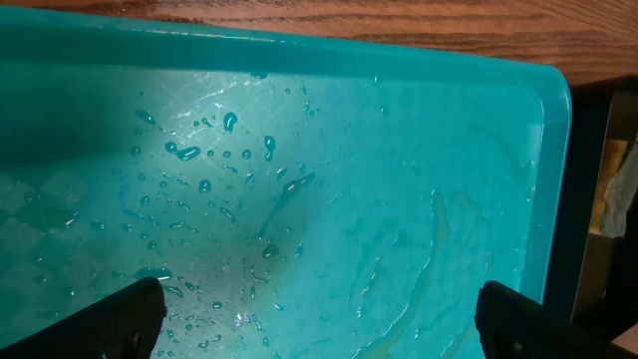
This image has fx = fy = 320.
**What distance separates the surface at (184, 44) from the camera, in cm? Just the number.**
13

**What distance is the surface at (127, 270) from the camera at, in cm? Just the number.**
15

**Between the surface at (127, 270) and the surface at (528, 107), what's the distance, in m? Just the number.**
0.31

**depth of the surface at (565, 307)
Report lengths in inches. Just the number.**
11

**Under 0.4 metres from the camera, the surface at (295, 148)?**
yes

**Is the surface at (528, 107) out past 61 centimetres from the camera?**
no

